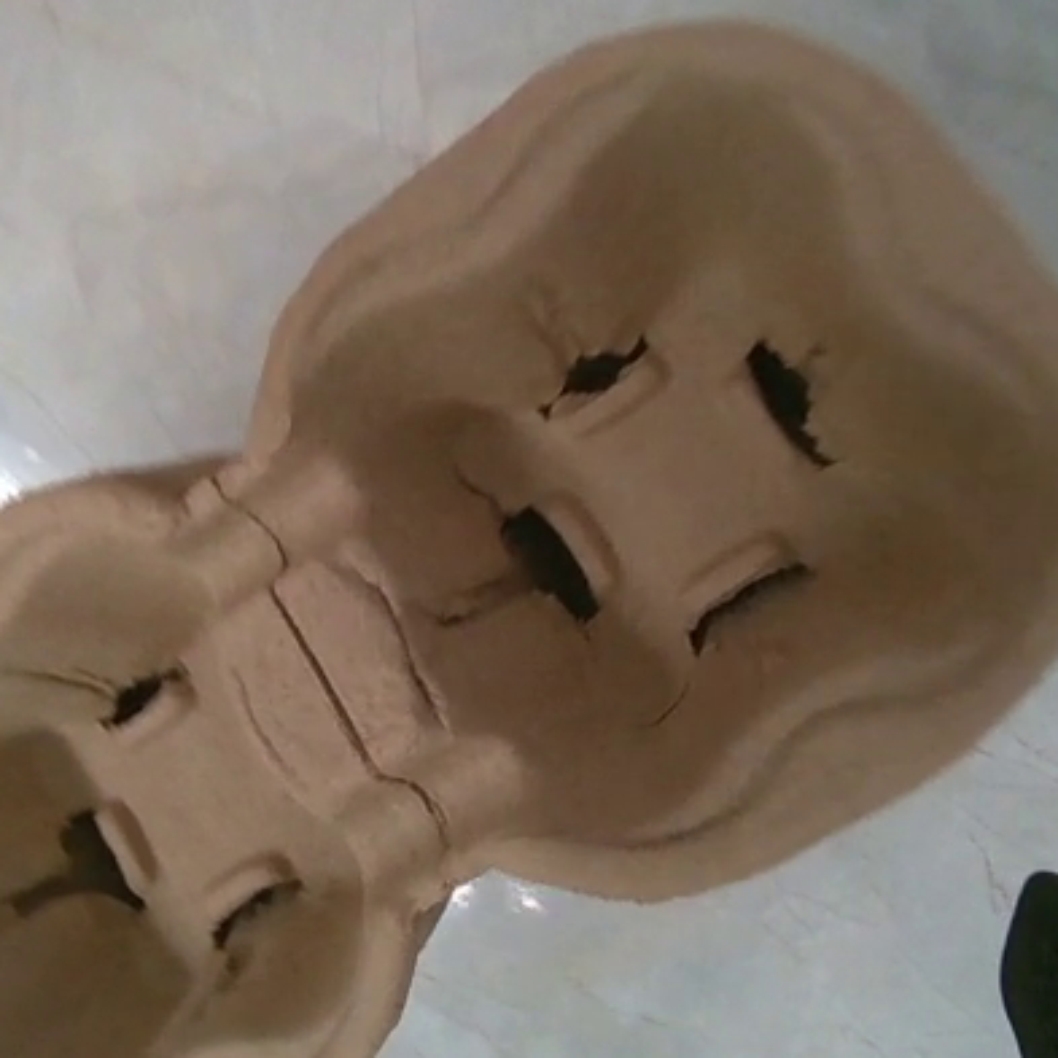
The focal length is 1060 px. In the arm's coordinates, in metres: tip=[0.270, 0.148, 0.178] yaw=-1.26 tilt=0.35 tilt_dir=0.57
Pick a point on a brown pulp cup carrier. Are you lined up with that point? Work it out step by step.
Brown pulp cup carrier: pixel (507, 617)
Where the gripper would land: (522, 726)
Error right in the image ~ -0.003 m
Error up in the image ~ 0.013 m
Image right, in the arm's axes = (cos(yaw), sin(yaw)) = (cos(-1.26), sin(-1.26)) = (0.306, -0.952)
Image up, in the arm's axes = (-sin(yaw), cos(yaw)) = (0.952, 0.306)
Move = error right * image right + error up * image up = -0.003 * (0.306, -0.952) + 0.013 * (0.952, 0.306) = (0.011, 0.007) m
Goal = tip + move = (0.270, 0.148) + (0.011, 0.007) = (0.281, 0.155) m
Length of the move = sqrt(0.011**2 + 0.007**2) = 0.013 m
Lined up (within 0.02 m)? 0.013 < 0.02, so yes
